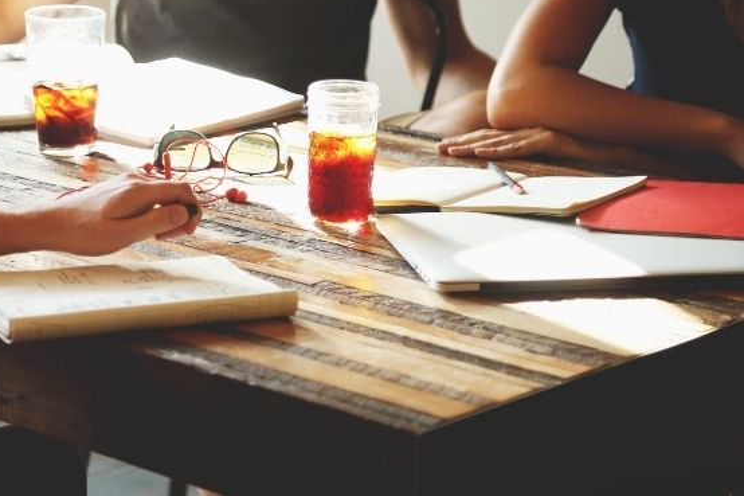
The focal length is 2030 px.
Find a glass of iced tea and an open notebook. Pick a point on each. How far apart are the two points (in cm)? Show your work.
Glass of iced tea: pixel (65, 74), depth ≈ 193.1 cm
Open notebook: pixel (129, 96), depth ≈ 205.7 cm
Difference in the image plane ≈ 6.0 cm
Depth difference = 205.7 - 193.1 = 12.6 cm
Distance = sqrt(difference in the image plane^2 + depth difference^2) = sqrt(6.0^2 + 12.6^2) = 14.0 cm
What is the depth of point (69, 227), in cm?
157.9
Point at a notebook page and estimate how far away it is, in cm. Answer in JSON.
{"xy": [120, 296], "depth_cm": 148.6}
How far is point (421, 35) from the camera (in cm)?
260.7
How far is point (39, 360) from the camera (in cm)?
148.0
